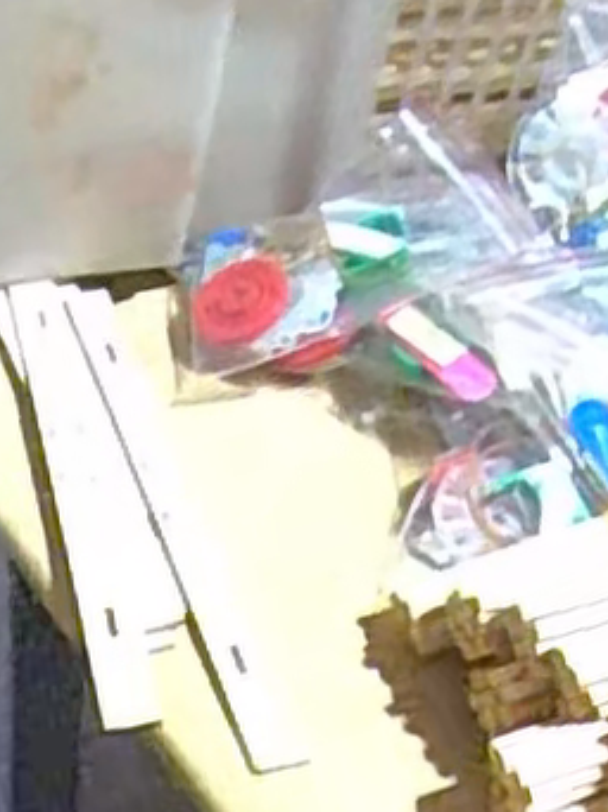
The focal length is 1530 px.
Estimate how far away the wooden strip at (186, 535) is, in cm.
46.9
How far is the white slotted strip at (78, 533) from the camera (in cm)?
46.6
